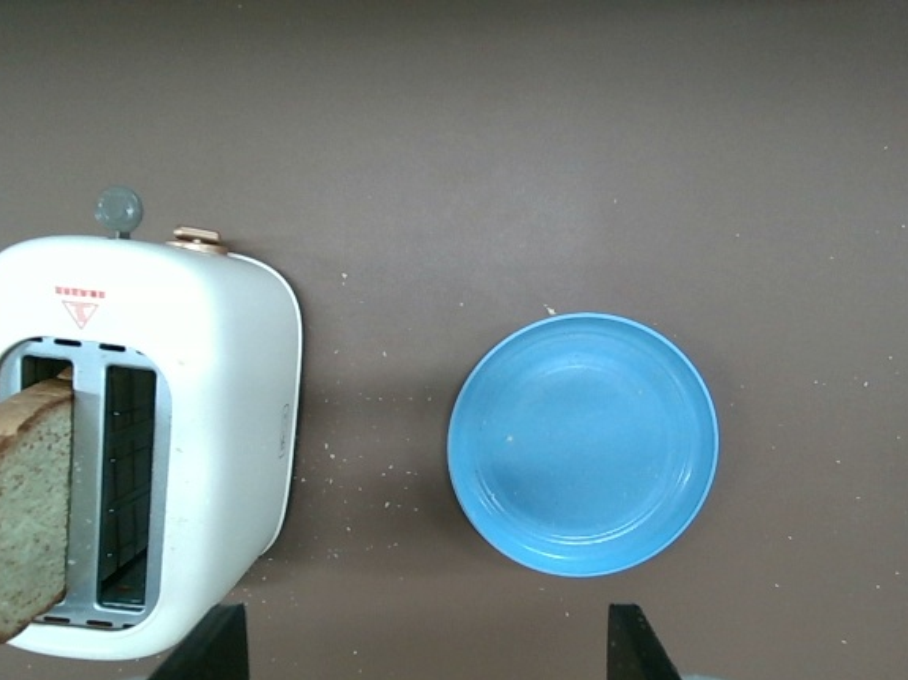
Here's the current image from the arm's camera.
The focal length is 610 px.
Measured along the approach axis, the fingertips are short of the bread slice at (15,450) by 10.0 cm.
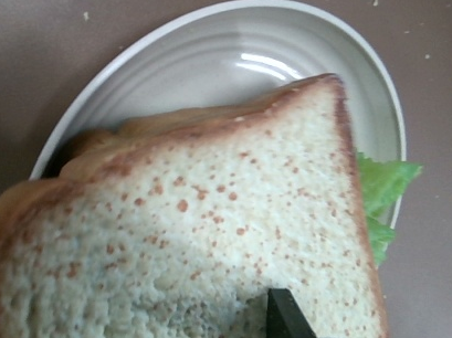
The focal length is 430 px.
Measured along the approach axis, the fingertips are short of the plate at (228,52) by 2.6 cm.
